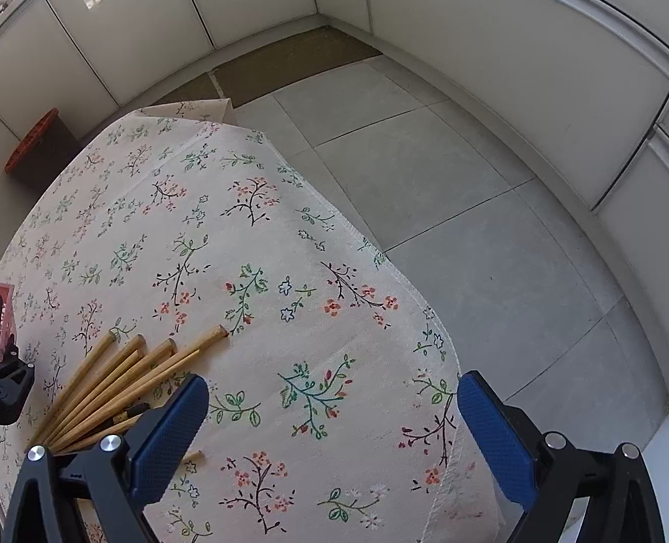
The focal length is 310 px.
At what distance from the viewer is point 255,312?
204 millimetres

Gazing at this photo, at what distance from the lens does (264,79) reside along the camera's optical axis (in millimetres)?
811

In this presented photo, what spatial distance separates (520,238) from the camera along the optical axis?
1.552 ft

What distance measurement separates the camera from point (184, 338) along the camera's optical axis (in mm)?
205

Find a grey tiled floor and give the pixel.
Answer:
(464, 185)

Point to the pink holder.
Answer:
(7, 315)

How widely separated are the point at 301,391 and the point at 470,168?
54.8 cm

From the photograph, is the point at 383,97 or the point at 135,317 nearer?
the point at 135,317

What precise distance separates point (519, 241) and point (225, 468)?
53.2 cm

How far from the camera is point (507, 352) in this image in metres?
0.401

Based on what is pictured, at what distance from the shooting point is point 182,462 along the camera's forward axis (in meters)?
0.165

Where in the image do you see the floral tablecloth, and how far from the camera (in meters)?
[288, 310], 0.200 meters

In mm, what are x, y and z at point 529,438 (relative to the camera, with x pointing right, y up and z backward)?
(54, -45, -63)

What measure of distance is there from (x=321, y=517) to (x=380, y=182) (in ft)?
1.751

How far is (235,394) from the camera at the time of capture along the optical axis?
7.17 inches

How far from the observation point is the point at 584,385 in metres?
0.349

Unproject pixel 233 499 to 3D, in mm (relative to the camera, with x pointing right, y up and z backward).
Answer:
(-65, -145, -151)

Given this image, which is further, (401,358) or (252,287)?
(252,287)

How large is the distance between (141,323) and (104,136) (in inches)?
13.92

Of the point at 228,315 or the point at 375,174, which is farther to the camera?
the point at 375,174
